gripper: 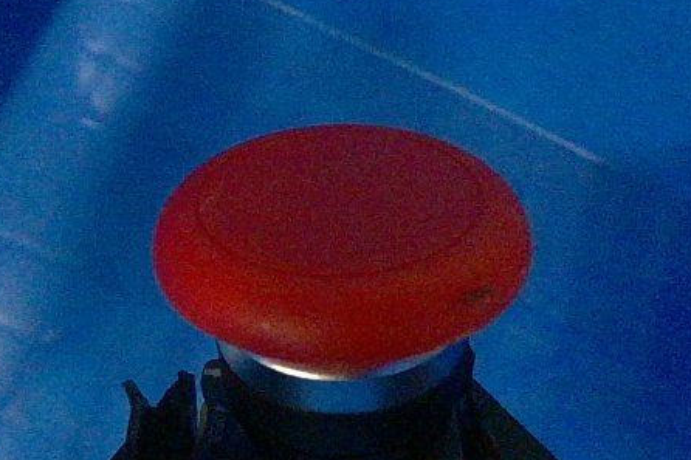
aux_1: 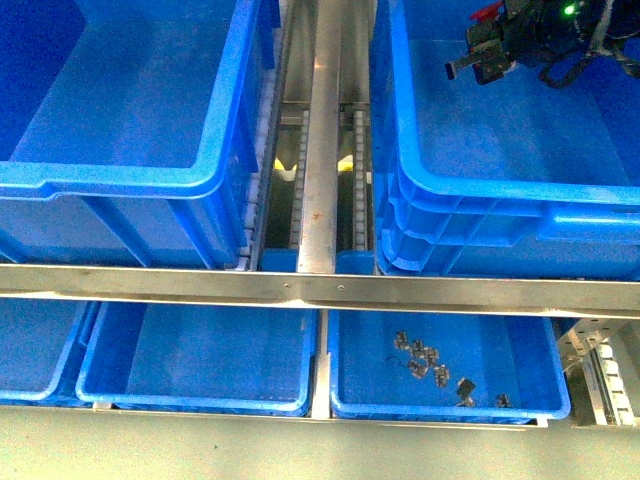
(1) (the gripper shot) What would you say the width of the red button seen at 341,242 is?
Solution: about 4.2 cm
